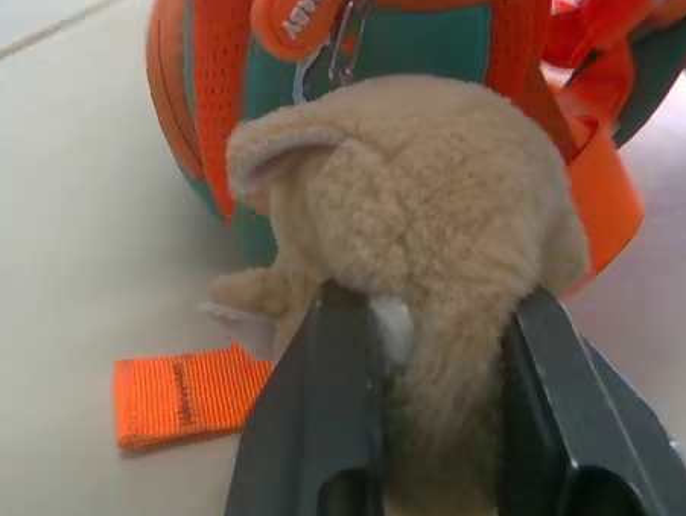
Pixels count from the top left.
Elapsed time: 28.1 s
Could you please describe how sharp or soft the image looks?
The image looks somewhat soft and slightly blurry.

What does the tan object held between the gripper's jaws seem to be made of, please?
It seems to be made of soft, fuzzy plush fabric.

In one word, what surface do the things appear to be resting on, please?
Floor

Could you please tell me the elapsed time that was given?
28.1 s

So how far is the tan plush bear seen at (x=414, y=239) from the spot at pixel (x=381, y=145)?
Close to 14 millimetres.

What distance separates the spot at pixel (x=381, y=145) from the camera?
The spot at pixel (x=381, y=145) sits about 80 millimetres away.

